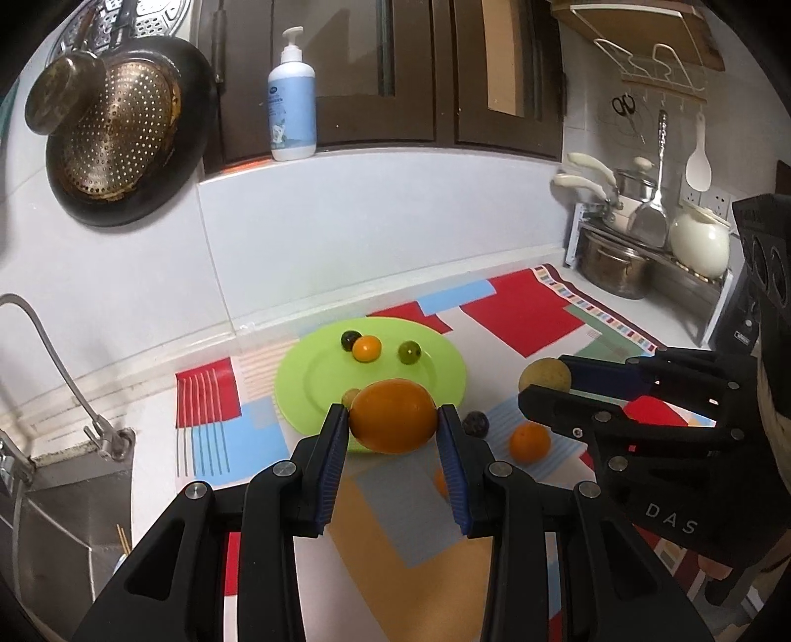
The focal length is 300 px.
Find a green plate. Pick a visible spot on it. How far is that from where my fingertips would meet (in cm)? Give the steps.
Where the fingertips would meet: at (391, 414), depth ≈ 13.1 cm
Green plate: at (317, 371), depth ≈ 36.1 cm
Ahead = object depth - fingertip depth = 36.1 - 13.1 = 23.0 cm
Right of the fingertips ≈ -9.1 cm
Down from the fingertips ≈ 0.9 cm
Straight-line distance = sqrt(ahead^2 + right^2 + down^2) = sqrt(23.0^2 + (-9.1)^2 + 0.9^2) = 24.8 cm
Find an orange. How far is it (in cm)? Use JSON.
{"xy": [531, 442], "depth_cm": 23.9}
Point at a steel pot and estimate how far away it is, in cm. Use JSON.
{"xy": [611, 266], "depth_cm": 51.2}
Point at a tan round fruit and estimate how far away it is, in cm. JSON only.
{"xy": [550, 373], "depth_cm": 13.7}
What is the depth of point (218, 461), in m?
0.255
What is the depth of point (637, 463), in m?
0.070
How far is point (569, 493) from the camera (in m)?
0.068
